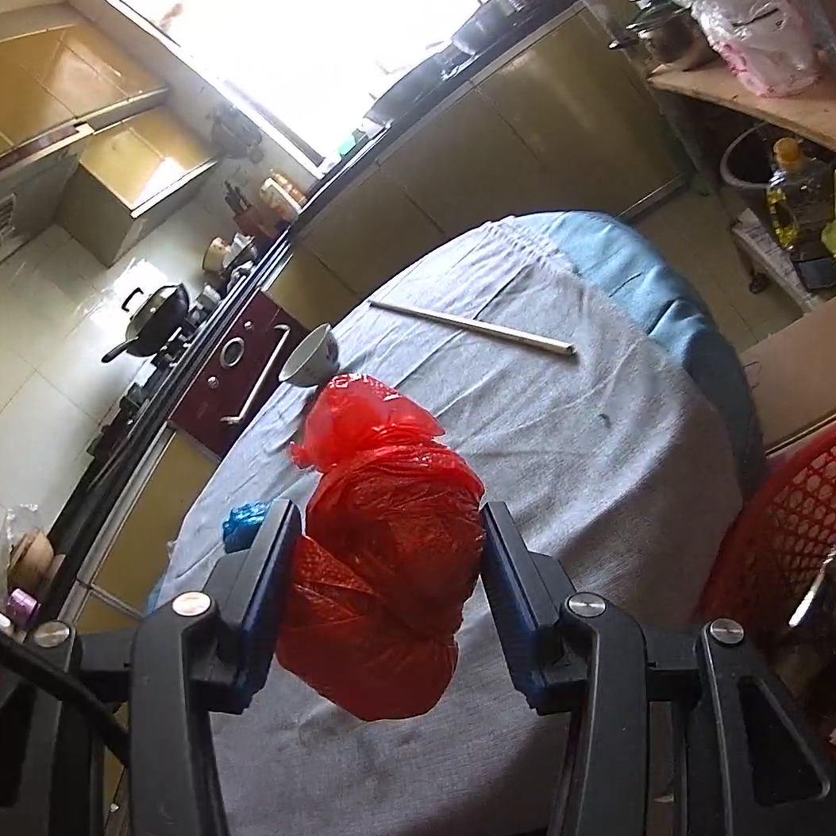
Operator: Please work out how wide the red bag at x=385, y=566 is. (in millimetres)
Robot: 39 mm
